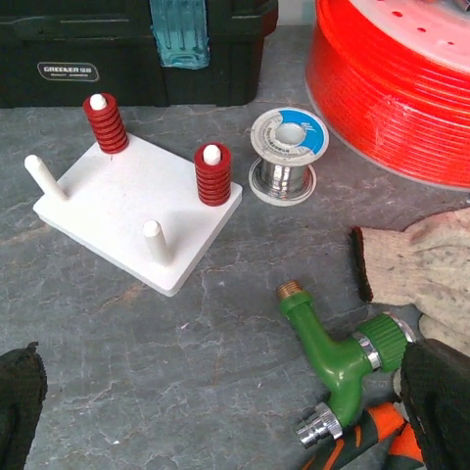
Relative to my fingers, the solder spool at (288,136) is on my right.
In this image, the green hose nozzle at (341,362) sits on the gripper's right.
The sideways and vertical offset from the gripper's axis to the black tool case at (21,53) is 0.185 m left and 0.064 m up.
